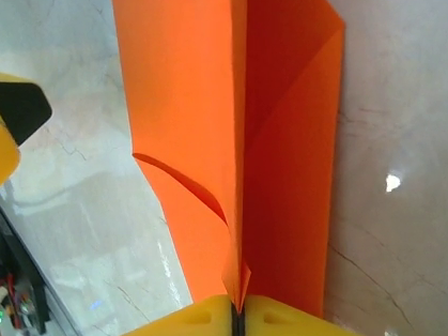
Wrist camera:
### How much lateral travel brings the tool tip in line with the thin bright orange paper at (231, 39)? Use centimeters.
Left 0.2 centimeters.

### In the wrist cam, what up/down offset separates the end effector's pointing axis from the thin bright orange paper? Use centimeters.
Up 5.5 centimeters.

